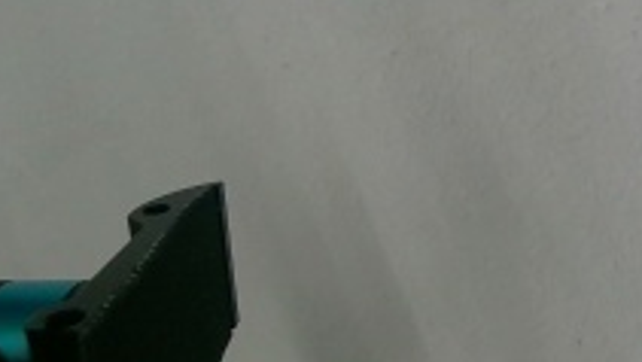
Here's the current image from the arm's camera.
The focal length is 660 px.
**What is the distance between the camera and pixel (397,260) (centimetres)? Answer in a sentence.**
The depth of pixel (397,260) is 17cm.

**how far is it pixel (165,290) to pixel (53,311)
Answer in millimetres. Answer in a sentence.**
A string stretched from pixel (165,290) to pixel (53,311) would measure 16mm.

